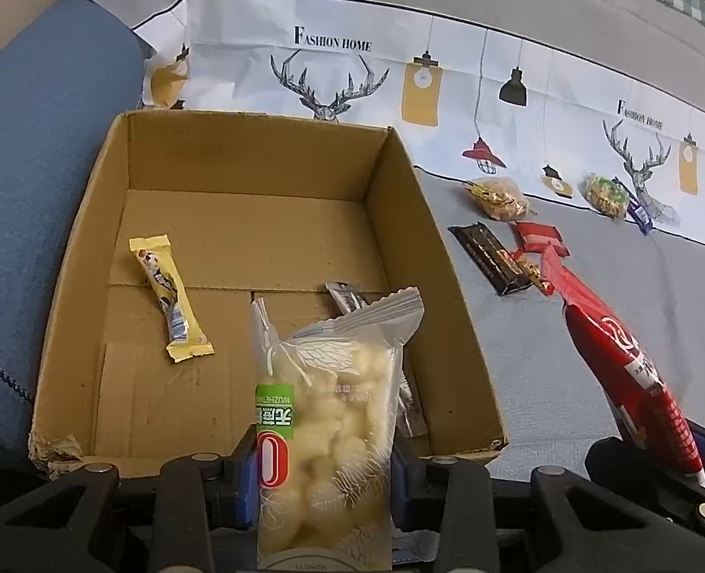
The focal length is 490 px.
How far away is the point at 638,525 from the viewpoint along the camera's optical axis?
0.066 metres

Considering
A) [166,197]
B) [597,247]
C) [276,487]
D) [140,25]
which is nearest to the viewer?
[276,487]

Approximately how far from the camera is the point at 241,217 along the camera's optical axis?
1.625ft

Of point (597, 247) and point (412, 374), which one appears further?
point (597, 247)

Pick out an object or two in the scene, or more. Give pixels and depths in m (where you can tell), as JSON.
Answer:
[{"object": "dark wrapped bar", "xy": [349, 296]}, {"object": "cardboard box", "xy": [92, 248], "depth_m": 0.344}, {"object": "yellow candy bar", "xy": [170, 297], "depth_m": 0.383}]

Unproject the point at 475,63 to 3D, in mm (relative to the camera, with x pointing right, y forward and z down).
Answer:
(206, 733, -370)

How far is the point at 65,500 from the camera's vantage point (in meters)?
0.075

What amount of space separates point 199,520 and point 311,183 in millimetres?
477

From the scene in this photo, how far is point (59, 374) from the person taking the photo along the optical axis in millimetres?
258

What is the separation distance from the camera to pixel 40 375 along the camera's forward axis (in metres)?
0.235

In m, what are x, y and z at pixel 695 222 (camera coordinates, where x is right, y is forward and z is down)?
(0.705, 0.817, -0.143)

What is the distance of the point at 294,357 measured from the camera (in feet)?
0.407

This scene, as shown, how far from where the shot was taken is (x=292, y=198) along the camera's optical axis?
20.87 inches

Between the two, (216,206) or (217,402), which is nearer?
(217,402)

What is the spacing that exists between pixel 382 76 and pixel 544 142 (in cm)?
30.2

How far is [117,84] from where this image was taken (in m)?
0.472

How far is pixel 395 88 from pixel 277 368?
2.324 feet

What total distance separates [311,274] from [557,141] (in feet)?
1.878
